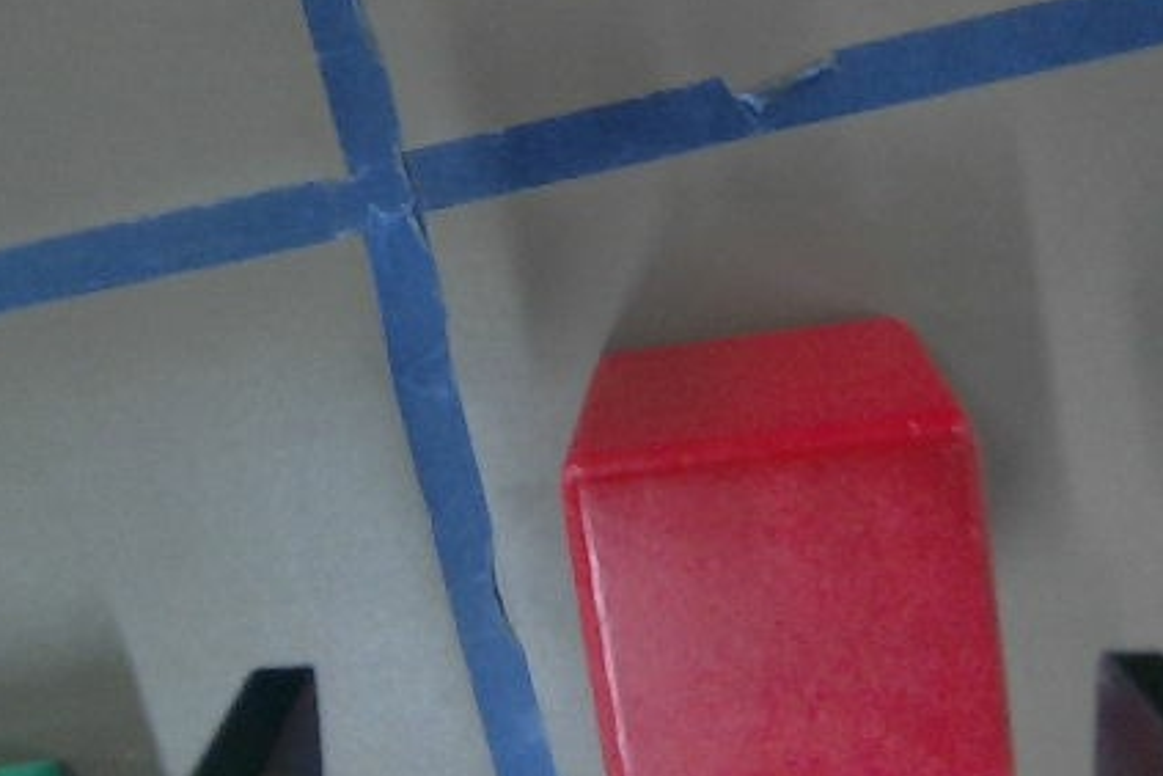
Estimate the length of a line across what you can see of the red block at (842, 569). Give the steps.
Real size ≈ 4.9 cm
Edge pixels: (580, 604), (989, 550)
Size in pixels = sqrt((989 - 580)^2 + (604 - 550)^2) = 413 px
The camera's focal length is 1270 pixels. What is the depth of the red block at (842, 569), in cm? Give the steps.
Depth = focal length * real size / size in pixels = 1270 * 4.9 / 413 = 15.1 cm
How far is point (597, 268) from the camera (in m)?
0.196
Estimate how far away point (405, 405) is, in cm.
20.1
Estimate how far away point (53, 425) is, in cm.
20.6
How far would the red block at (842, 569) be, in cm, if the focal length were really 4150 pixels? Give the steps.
Depth = focal length * real size / size in pixels = 4150 * 4.9 / 413 = 49.2 cm
